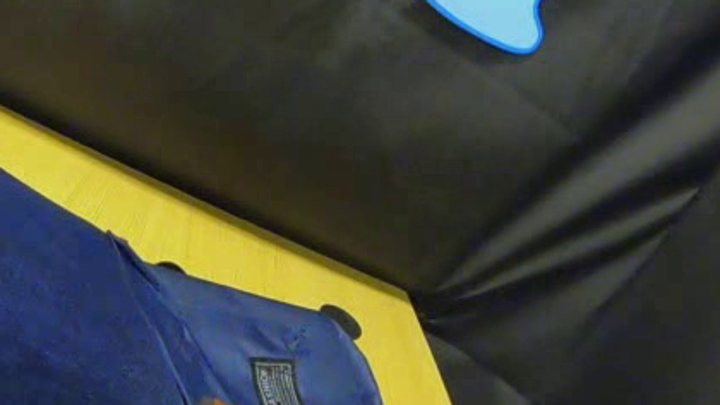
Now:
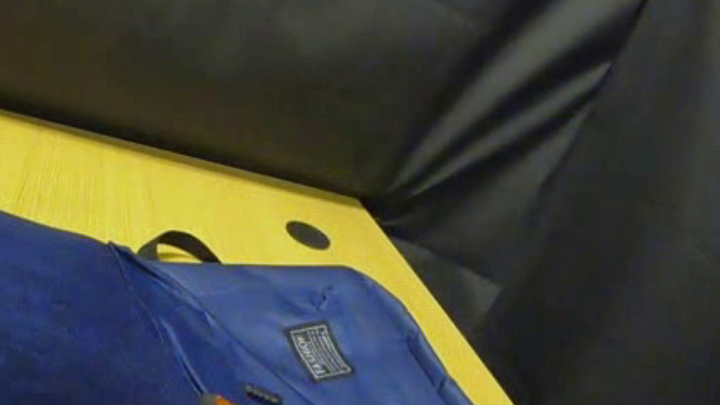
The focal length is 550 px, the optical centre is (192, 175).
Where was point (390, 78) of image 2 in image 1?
[462, 172]
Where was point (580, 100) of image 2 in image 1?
[659, 222]
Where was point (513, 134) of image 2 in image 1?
[581, 249]
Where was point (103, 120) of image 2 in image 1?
[159, 166]
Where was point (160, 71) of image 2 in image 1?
[224, 127]
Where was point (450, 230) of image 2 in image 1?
[493, 338]
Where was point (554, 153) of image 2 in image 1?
[620, 274]
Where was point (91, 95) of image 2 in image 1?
[152, 139]
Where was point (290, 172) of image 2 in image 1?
[341, 253]
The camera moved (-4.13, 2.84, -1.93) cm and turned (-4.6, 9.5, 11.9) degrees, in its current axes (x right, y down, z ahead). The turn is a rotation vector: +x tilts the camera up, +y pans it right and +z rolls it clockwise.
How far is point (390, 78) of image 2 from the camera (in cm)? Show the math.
Match in image 1: (462, 172)
Lens distortion: too large to triangulate
Depth by eye ≈ 60.7 cm
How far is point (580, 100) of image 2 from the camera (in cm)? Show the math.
Match in image 1: (659, 222)
Lens distortion: too large to triangulate
Depth by eye ≈ 67.9 cm
